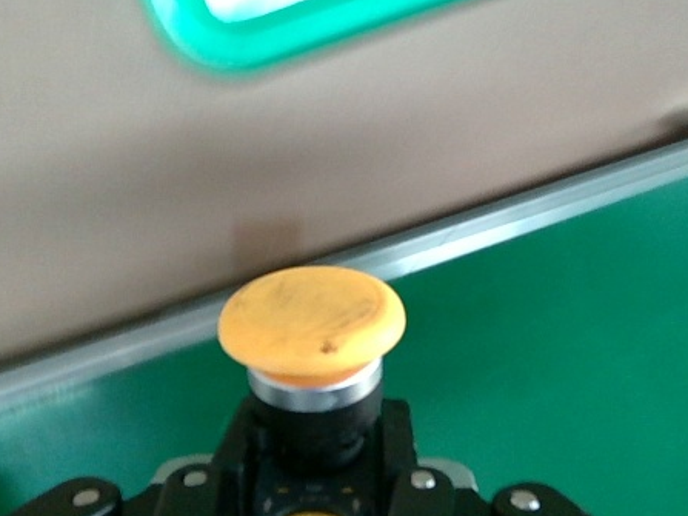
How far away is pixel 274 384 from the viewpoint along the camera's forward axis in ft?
0.422

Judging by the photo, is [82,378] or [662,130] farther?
[662,130]

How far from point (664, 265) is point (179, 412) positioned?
0.175 m

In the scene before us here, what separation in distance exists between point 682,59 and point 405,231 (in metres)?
0.148

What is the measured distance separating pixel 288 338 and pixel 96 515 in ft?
0.152

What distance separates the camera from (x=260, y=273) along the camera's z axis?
0.871 ft

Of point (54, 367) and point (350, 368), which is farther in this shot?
point (54, 367)

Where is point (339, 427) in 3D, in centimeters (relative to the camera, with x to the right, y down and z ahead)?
(-0.1, 3.6, 13.1)

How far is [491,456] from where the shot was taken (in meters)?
0.223

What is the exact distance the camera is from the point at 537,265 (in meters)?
0.202

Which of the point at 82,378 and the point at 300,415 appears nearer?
the point at 300,415

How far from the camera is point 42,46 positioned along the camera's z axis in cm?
22.6

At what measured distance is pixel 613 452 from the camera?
22.9 centimetres

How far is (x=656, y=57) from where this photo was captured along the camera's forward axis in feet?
0.835

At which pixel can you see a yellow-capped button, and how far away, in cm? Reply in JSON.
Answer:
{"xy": [311, 327], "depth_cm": 12.7}

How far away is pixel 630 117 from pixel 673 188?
0.077 m

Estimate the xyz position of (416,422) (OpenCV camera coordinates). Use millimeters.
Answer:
(26, 58, 215)

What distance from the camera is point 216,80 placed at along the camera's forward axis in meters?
0.237
